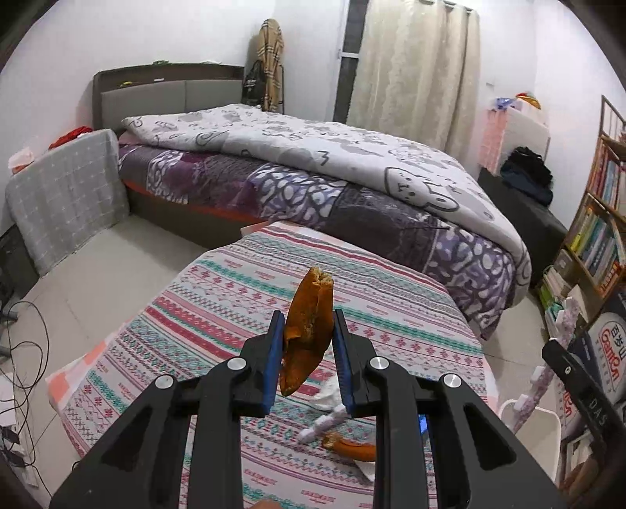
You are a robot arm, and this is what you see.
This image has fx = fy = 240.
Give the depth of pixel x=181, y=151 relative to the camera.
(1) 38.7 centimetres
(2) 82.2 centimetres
2
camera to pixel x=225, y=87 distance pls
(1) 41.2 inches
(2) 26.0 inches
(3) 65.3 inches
3
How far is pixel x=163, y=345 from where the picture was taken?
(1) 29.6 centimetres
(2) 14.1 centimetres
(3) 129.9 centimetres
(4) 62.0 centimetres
1
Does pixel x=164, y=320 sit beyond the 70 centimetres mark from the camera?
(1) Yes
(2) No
2
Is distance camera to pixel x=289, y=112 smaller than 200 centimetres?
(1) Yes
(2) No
2
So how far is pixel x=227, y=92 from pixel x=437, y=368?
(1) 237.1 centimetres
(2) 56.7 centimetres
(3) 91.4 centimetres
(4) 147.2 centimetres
1
